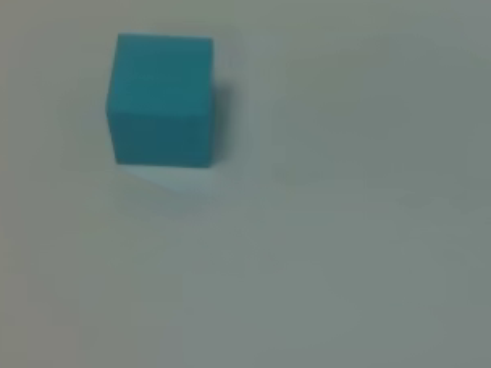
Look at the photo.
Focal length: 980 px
The width across the cyan-blue block at (162, 79) works out to 1.6 in.
The picture puts the cyan-blue block at (162, 79) at a depth of 15.7 in.
